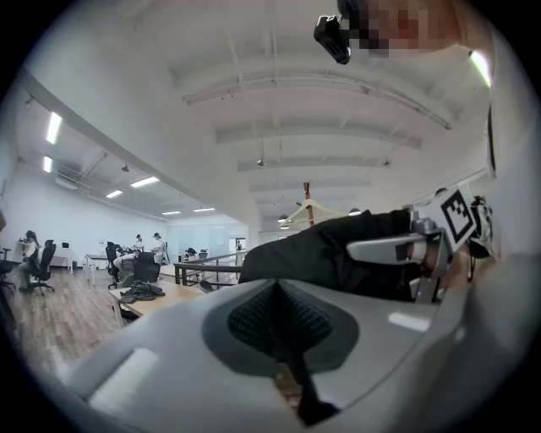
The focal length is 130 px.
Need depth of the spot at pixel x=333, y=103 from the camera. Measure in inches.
Somewhere near 74.9 in.

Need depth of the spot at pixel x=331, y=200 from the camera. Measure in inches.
Somewhere near 282.0 in.

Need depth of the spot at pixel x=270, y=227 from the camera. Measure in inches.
Somewhere near 284.4 in.

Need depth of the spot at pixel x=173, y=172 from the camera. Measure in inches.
Somewhere near 61.9 in.

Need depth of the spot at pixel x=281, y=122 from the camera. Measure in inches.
Somewhere near 95.8 in.

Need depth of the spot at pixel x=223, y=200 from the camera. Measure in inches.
Somewhere near 131.5 in.

